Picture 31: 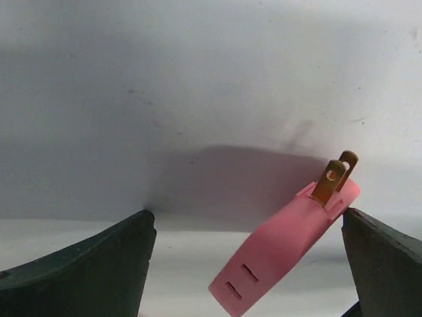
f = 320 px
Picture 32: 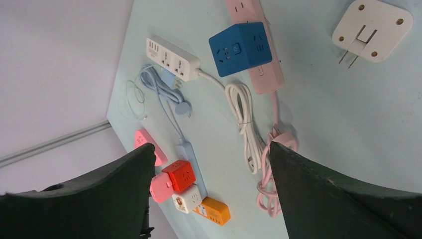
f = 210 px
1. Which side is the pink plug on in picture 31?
Right.
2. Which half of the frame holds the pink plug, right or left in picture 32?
Left.
